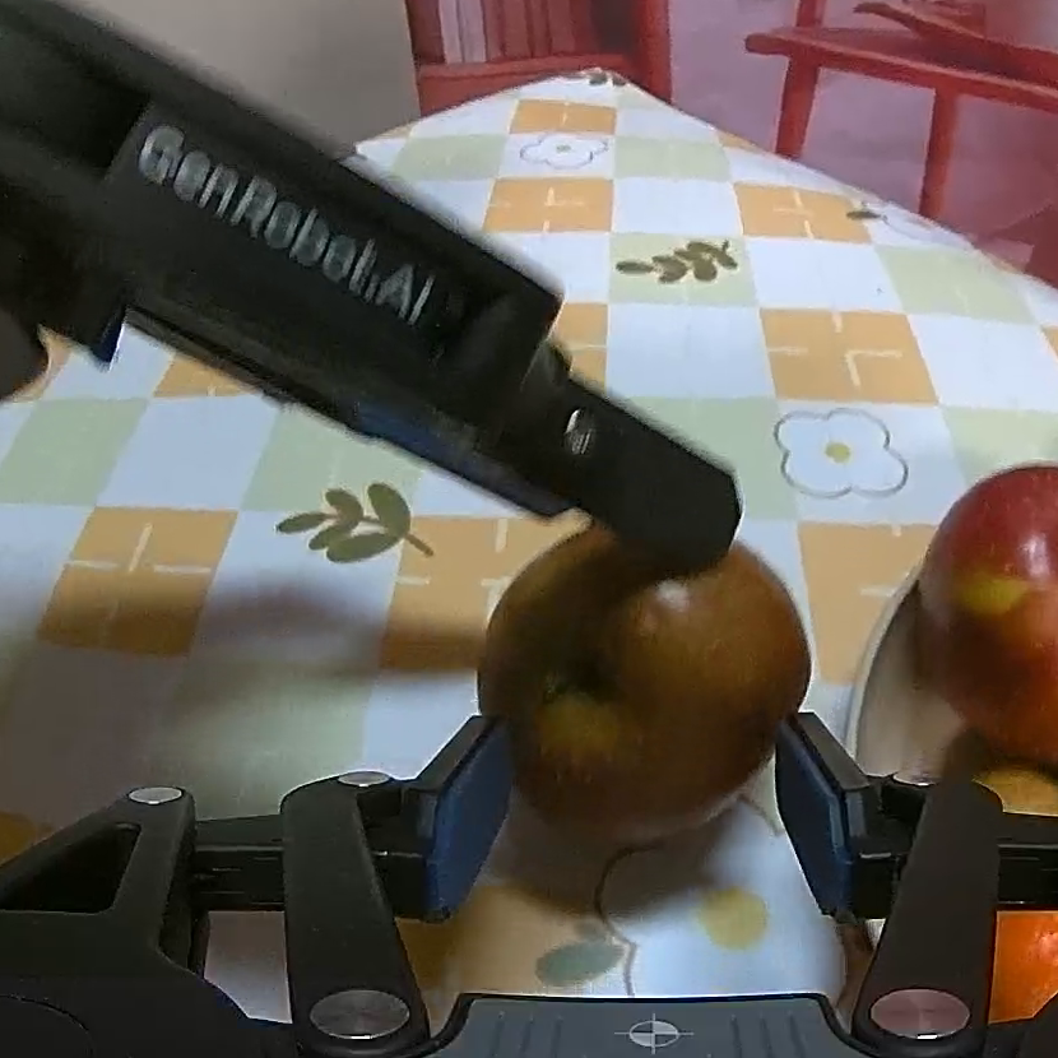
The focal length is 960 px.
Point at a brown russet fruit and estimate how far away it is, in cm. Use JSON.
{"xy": [649, 681], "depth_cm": 13.3}
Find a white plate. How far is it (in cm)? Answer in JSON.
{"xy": [878, 681], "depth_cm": 19.6}
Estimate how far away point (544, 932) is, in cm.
18.0
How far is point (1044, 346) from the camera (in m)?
0.325
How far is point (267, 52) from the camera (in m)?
0.969
